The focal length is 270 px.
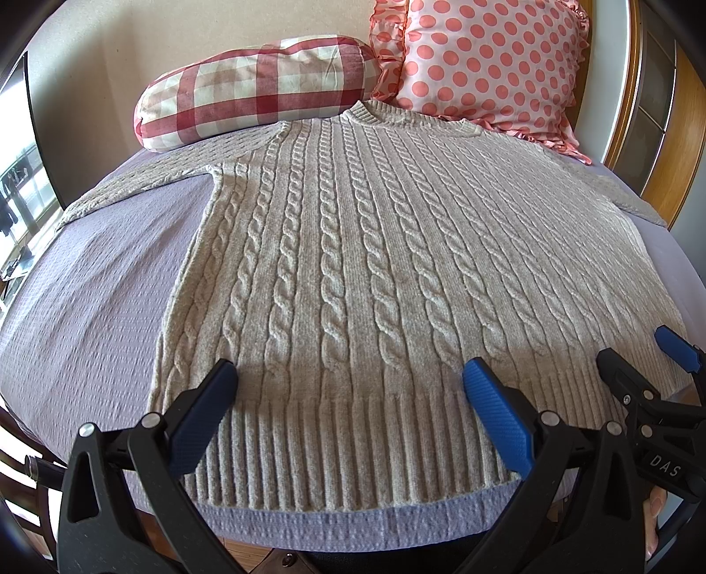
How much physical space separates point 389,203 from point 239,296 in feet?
0.408

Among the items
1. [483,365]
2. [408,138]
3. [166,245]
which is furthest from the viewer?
[408,138]

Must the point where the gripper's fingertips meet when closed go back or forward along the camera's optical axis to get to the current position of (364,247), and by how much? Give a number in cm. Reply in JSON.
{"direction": "forward", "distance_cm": 3.1}

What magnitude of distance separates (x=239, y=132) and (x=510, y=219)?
381mm

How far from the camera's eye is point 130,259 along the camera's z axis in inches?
6.45

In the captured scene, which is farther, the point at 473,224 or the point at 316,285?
the point at 473,224

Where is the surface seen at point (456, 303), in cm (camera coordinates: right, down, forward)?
(5.4, 0.8, 13.4)

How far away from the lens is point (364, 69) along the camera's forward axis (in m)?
0.313

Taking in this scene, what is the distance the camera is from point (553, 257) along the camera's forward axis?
0.523 feet

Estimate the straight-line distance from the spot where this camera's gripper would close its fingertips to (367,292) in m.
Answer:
0.035

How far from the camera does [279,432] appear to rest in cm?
9.3

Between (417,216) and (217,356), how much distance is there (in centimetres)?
15.4

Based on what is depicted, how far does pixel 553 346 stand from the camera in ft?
0.373

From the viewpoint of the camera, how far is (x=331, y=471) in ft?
0.275

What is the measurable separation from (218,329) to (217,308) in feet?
0.045

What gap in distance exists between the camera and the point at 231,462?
8.4 cm

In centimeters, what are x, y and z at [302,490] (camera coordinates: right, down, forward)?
(-1.8, 7.4, 7.8)

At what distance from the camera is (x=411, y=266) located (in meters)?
0.151

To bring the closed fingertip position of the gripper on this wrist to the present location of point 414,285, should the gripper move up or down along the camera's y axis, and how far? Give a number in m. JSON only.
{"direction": "up", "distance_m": 0.036}

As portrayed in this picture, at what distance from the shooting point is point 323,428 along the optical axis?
95 mm

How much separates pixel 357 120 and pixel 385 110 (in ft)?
0.189

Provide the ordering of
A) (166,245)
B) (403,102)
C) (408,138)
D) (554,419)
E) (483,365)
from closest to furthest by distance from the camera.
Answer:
(554,419)
(483,365)
(166,245)
(408,138)
(403,102)

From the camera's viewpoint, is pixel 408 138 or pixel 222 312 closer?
pixel 222 312

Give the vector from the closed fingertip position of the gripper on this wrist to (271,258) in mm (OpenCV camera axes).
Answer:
(-48, -53, 24)

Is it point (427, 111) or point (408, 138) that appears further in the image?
point (427, 111)

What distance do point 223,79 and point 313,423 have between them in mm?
451

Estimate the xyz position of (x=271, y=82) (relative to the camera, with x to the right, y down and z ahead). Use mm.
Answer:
(-120, -303, 301)
